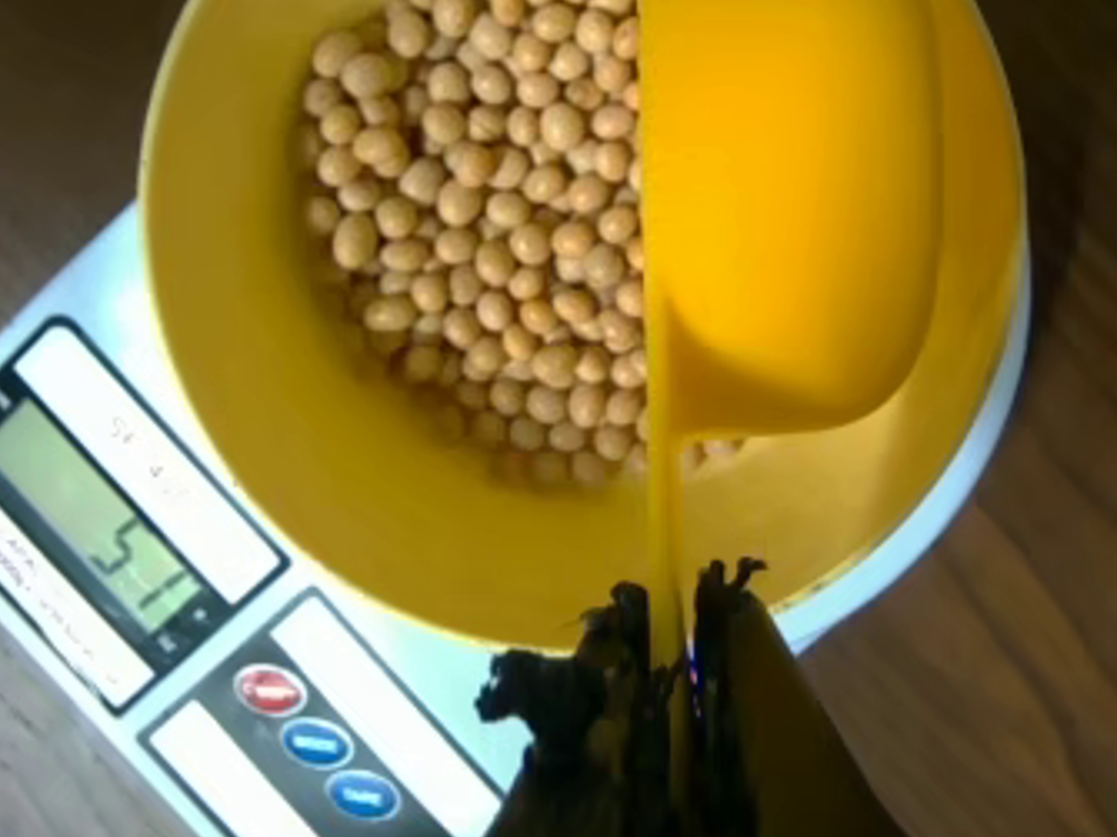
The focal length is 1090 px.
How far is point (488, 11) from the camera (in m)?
0.17
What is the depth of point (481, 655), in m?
0.21
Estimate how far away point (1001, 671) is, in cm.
23.3
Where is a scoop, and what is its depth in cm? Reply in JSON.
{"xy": [785, 11], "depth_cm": 10.0}
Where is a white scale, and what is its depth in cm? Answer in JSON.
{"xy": [275, 695], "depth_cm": 22.0}
